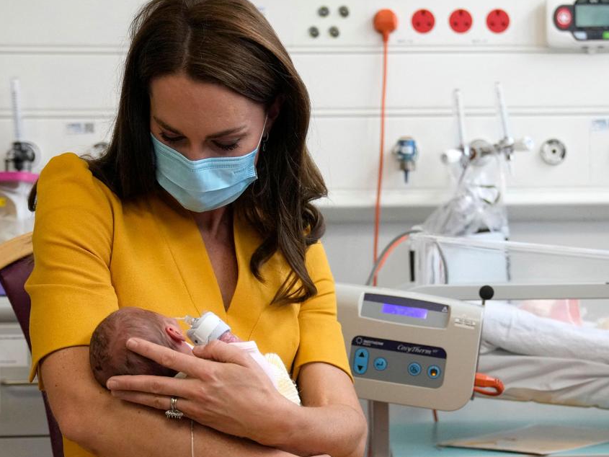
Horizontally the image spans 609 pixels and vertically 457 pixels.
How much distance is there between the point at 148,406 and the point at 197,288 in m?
0.28

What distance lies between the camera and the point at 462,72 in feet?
8.30

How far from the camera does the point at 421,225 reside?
244cm

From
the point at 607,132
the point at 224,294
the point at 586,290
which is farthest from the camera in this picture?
the point at 607,132

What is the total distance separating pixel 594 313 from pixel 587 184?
834 mm

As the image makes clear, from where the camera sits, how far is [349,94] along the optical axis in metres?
2.54

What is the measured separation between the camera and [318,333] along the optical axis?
147 cm

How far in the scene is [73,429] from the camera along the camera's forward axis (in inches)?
45.4

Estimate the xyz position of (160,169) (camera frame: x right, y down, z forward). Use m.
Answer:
(-0.23, -0.10, 1.35)

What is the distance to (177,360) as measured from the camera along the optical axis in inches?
44.7

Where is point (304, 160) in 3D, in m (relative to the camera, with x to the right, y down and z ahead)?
(0.00, -0.13, 1.54)

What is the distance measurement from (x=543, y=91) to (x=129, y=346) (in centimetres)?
181

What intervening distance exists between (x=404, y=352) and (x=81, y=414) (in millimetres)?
710

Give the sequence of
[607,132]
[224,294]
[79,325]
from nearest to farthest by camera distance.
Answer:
[79,325], [224,294], [607,132]

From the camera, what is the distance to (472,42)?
2531 millimetres

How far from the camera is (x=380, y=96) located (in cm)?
254

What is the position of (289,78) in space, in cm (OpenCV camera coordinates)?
(-2, -25, 137)

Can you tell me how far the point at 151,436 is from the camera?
45.0 inches

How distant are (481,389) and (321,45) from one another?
49.9 inches

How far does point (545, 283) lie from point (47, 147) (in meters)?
1.58

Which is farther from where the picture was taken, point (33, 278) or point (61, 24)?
point (61, 24)

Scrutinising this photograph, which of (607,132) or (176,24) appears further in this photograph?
(607,132)

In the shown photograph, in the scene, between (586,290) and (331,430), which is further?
(586,290)
